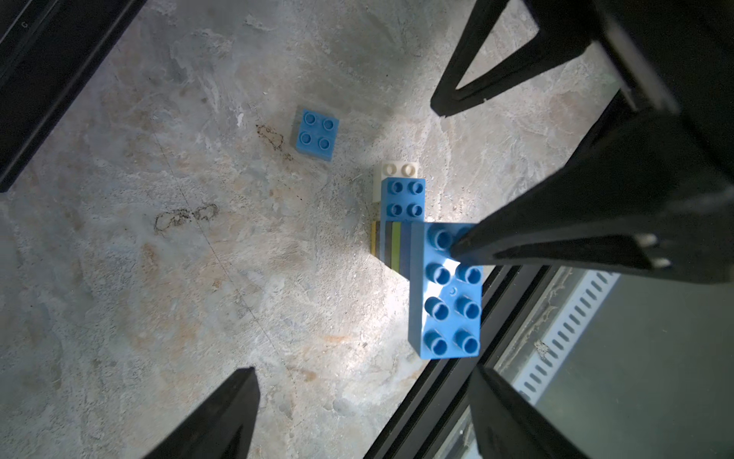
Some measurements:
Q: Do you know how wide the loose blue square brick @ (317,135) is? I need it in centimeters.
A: 3
